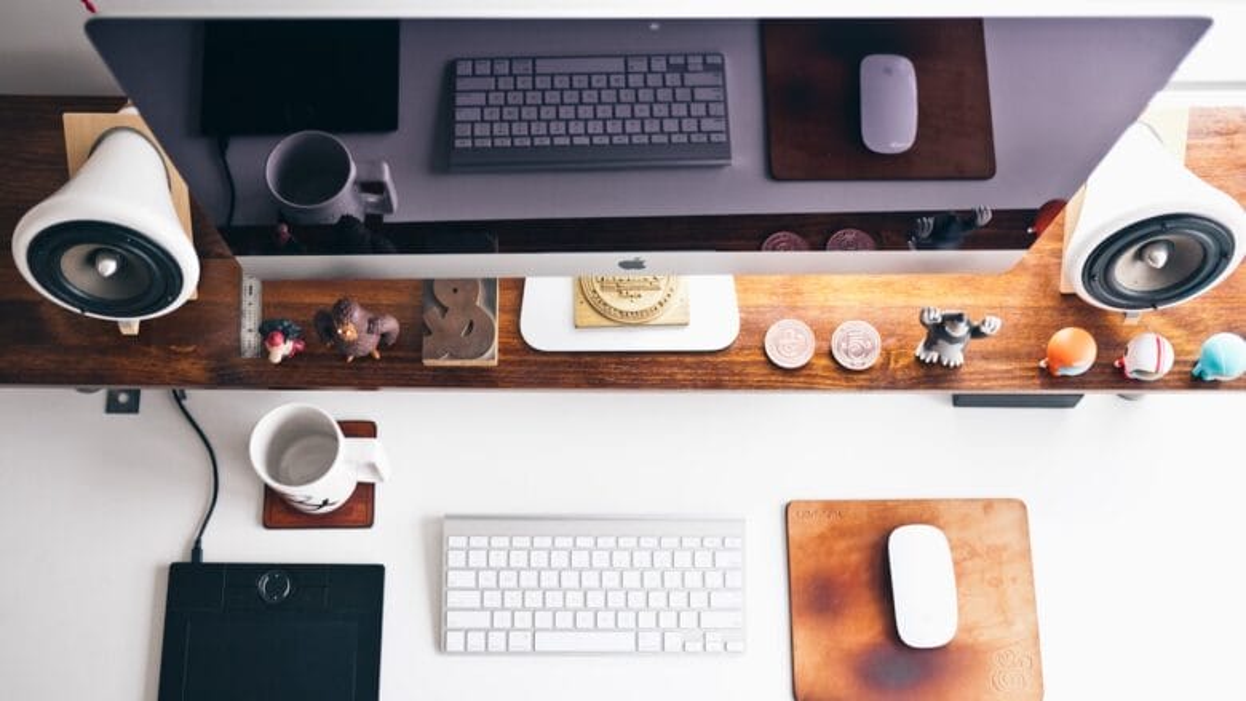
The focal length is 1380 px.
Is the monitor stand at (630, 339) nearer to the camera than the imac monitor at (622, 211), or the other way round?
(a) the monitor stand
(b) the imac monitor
(b) the imac monitor
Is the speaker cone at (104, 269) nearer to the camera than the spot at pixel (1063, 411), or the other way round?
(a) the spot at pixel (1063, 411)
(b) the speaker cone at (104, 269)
(b) the speaker cone at (104, 269)
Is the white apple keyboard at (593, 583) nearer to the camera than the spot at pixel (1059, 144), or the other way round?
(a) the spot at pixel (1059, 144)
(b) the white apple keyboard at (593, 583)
(a) the spot at pixel (1059, 144)
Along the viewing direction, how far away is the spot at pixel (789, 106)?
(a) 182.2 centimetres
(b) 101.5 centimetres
(b) 101.5 centimetres
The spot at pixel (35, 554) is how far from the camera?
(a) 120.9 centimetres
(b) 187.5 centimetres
(a) 120.9 centimetres
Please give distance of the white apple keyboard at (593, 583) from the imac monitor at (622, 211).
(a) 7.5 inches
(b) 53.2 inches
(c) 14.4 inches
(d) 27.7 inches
(c) 14.4 inches
